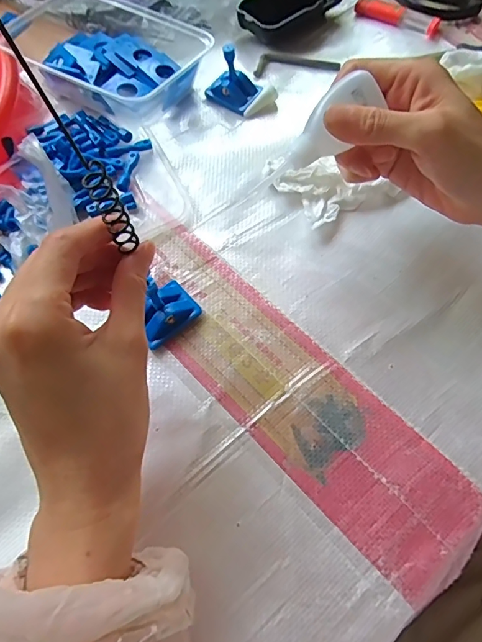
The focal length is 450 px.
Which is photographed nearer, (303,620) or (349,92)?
(303,620)

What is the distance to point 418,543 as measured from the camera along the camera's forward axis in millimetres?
247

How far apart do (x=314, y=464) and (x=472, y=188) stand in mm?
185

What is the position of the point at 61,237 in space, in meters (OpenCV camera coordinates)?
(-0.081, -0.038, 0.202)

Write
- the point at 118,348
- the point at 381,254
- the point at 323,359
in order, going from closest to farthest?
the point at 118,348, the point at 323,359, the point at 381,254

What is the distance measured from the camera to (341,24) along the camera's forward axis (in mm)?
452

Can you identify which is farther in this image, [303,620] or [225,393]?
[225,393]

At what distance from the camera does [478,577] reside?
40.2cm

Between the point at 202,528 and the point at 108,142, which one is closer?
the point at 202,528

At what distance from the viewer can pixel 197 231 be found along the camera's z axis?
1.124 ft

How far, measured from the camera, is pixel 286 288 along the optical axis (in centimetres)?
32.1

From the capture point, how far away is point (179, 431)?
0.906ft

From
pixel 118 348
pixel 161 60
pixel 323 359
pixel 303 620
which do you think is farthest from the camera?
pixel 161 60

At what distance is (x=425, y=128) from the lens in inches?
9.46

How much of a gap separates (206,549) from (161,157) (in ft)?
0.977

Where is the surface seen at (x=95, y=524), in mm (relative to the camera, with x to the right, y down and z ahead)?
(-62, 86, 190)

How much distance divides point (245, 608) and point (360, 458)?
0.334 ft

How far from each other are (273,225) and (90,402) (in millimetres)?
210

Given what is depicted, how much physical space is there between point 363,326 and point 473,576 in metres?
0.278

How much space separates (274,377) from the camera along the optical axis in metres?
0.289

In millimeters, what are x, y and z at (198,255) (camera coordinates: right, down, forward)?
(-32, -49, 334)

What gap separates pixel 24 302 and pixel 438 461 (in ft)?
0.779

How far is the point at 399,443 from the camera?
0.270 m
